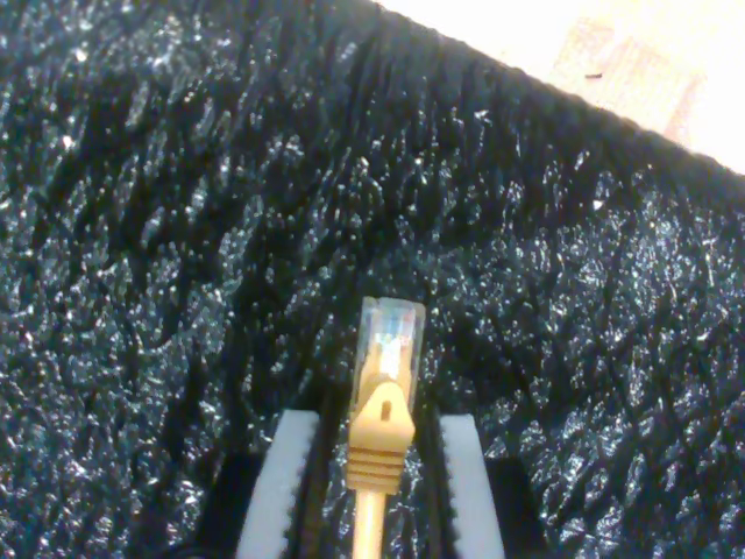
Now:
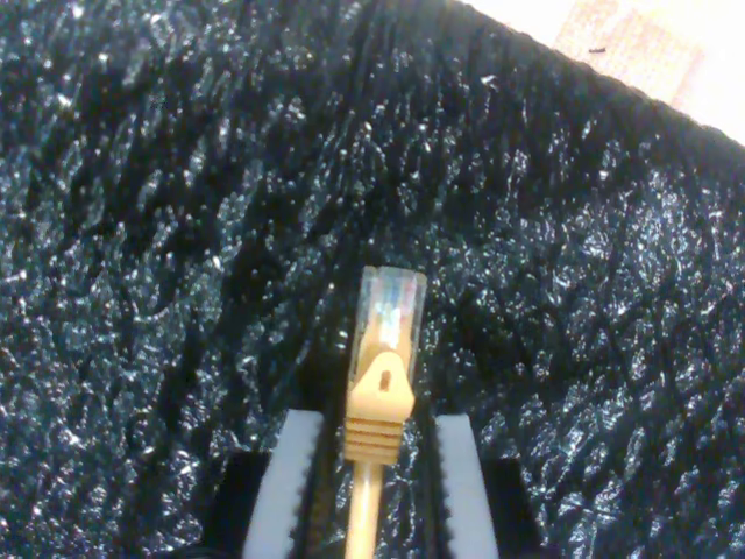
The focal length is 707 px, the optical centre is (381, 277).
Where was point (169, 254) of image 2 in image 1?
[172, 288]
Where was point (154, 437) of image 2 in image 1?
[158, 468]
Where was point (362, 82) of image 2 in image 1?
[358, 119]
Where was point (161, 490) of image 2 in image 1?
[166, 520]
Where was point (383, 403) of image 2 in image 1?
[384, 433]
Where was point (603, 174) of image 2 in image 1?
[597, 204]
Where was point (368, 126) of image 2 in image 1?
[365, 161]
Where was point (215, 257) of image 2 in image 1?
[217, 291]
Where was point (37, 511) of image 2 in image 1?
[45, 542]
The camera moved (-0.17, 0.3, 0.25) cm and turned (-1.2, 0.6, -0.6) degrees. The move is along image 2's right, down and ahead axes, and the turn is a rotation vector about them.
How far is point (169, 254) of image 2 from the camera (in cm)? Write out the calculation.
Same point in image 1: (172, 288)
Lens distortion: small
Without the rotation = (172, 288) rotated by (1.2, -0.6, 0.6) degrees = (164, 271)
Disparity in y = 271 − 254 = 17 px
Pixels from centre = 271 − 277 = -6 px
Depth = (focal length × move down − pixels from centre × move ahead) / disparity = (707 × 0.3 − (-6) × 0.25) / 17 = (212.1 − (-1.5)) / 17 = 213.6 / 17 = 12.6 cm
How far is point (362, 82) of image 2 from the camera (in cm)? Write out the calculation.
Same point in image 1: (358, 119)
Lens distortion: small
Without the rotation = (358, 119) rotated by (1.2, -0.6, 0.6) degrees = (352, 103)
Disparity in y = 103 − 82 = 21 px
Pixels from centre = 103 − 277 = -174 px
Depth = (focal length × move down − pixels from centre × move ahead) / disparity = (707 × 0.3 − (-174) × 0.25) / 21 = (212.1 − (-43.5)) / 21 = 255.6 / 21 = 12.2 cm
